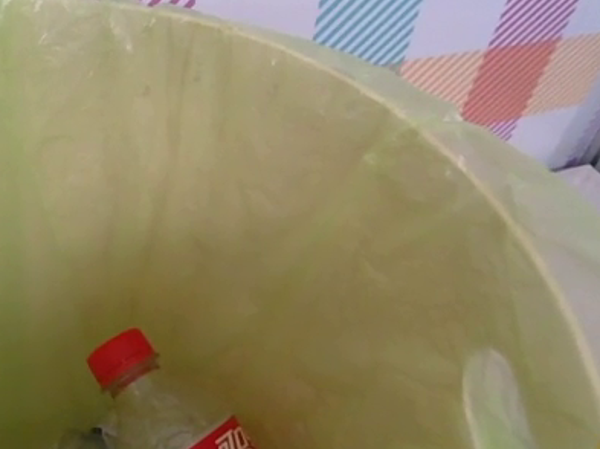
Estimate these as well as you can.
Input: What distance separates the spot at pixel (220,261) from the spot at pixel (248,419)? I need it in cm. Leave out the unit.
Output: 9.1
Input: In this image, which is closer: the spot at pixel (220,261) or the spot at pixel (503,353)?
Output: spot at pixel (503,353)
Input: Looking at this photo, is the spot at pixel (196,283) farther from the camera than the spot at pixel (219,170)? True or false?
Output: true
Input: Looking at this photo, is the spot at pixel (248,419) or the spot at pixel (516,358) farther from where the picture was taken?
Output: spot at pixel (248,419)
